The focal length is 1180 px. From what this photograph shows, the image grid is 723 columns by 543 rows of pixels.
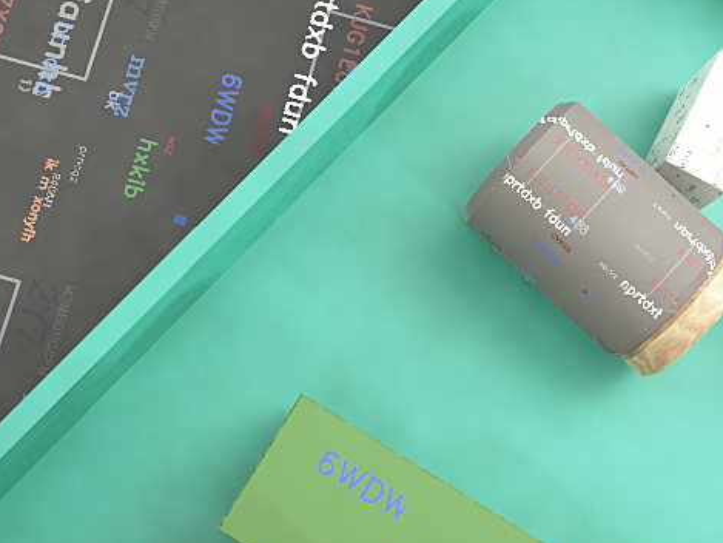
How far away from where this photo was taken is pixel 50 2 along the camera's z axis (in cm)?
60.2

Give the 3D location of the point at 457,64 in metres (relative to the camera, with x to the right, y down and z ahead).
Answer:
(0.049, -0.106, 0.605)

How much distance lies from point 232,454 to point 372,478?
0.332 feet

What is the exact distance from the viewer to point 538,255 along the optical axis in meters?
0.53

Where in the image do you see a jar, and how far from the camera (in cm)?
[608, 239], 51.5 cm

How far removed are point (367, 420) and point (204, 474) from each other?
0.268 feet

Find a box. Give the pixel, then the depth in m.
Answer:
(711,127), 0.541 m

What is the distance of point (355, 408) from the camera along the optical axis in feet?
1.88

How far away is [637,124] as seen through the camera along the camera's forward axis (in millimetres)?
605

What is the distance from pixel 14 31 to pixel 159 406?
204 mm

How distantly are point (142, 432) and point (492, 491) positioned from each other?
0.557 ft

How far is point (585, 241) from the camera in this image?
51.7 cm

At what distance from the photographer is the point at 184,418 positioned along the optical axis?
56.6 cm

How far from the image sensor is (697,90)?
1.814ft

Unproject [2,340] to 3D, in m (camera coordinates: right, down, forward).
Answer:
(-0.173, 0.033, 0.571)

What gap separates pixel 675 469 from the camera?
0.57 meters
